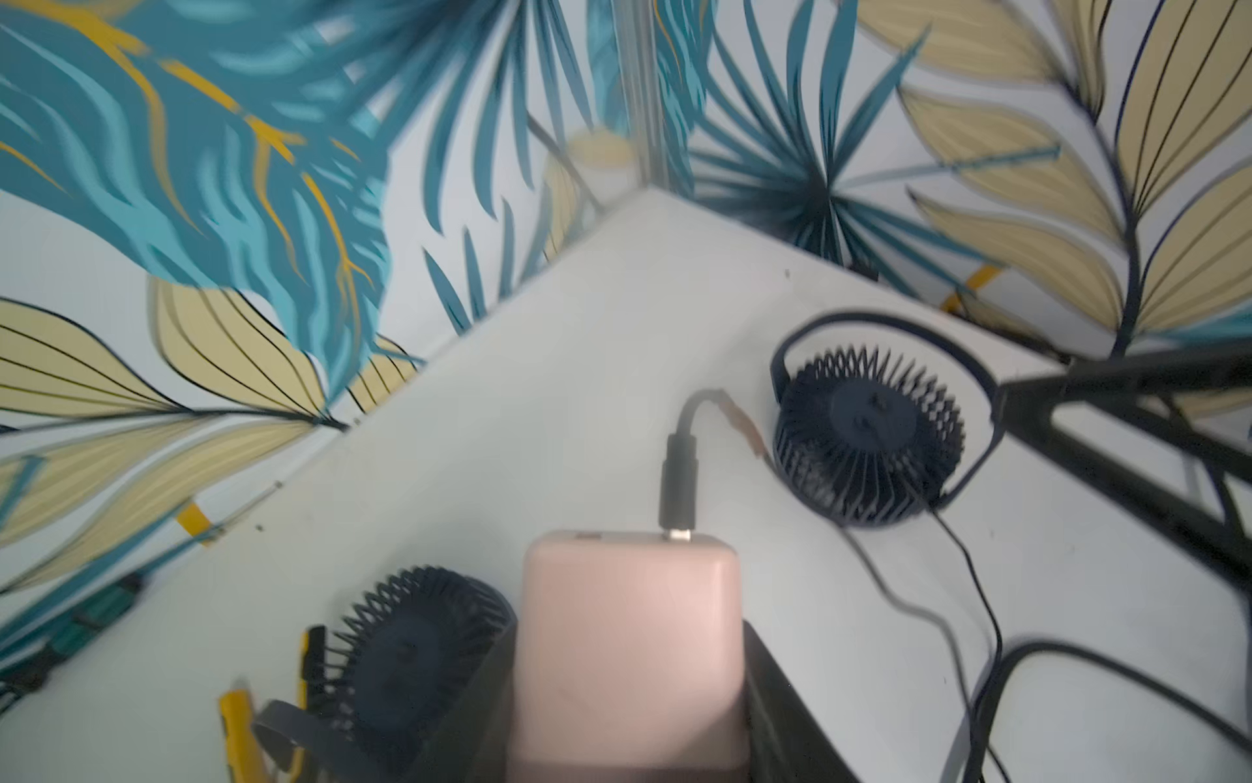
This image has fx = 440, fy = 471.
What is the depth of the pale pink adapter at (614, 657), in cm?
7.8
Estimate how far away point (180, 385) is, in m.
0.386
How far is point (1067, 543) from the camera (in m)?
0.325
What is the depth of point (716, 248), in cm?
55.3
